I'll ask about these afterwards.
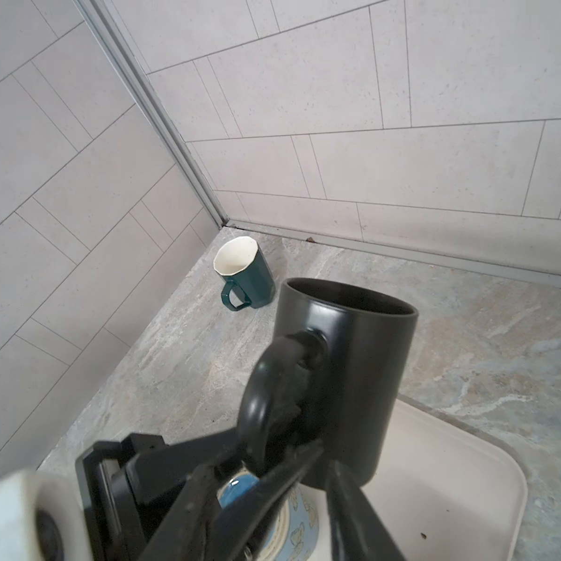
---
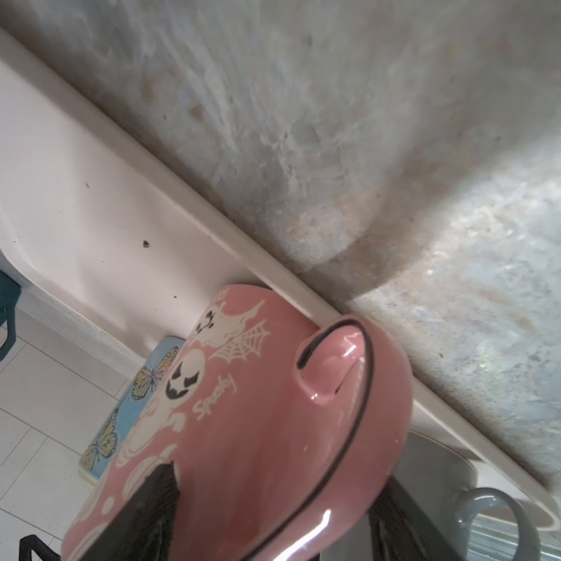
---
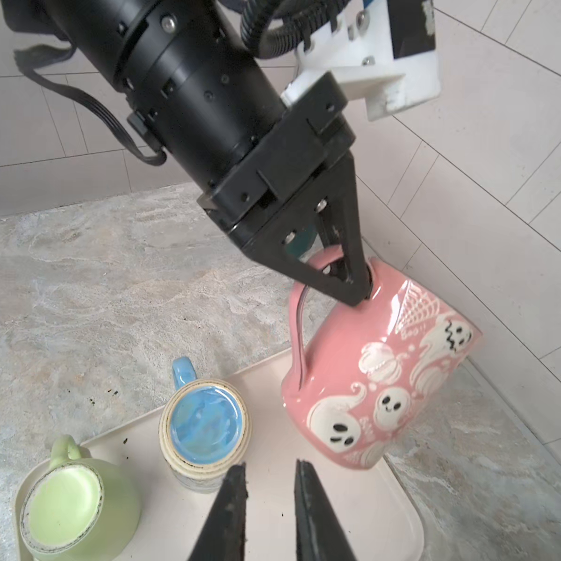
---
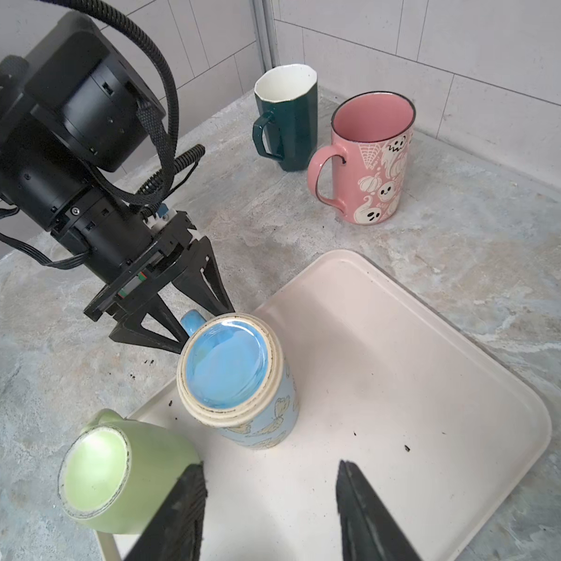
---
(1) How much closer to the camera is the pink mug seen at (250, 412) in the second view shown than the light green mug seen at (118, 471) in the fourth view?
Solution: 12.3cm.
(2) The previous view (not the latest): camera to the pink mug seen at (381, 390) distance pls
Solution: 18.8cm.
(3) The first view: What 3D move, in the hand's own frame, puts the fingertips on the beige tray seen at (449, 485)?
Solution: 20.2cm to the right, then 23.6cm down, then 16.0cm forward.
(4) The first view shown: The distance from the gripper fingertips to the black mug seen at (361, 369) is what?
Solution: 7.6cm.
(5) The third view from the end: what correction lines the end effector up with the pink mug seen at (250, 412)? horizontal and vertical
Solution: 0.5cm to the left, then 1.4cm up.
